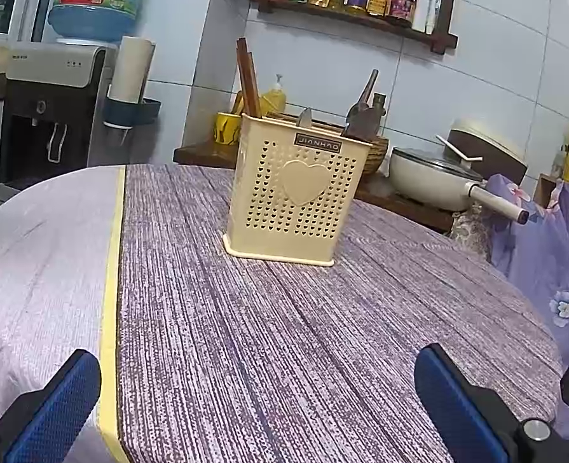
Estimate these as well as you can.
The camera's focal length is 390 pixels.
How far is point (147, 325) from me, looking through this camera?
The camera is 27.6 cm from point (147, 325).
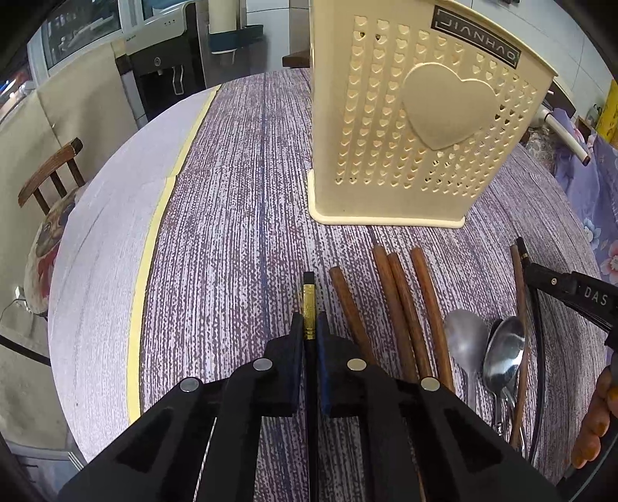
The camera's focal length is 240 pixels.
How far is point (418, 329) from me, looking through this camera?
The camera is 12.5 cm from point (418, 329).
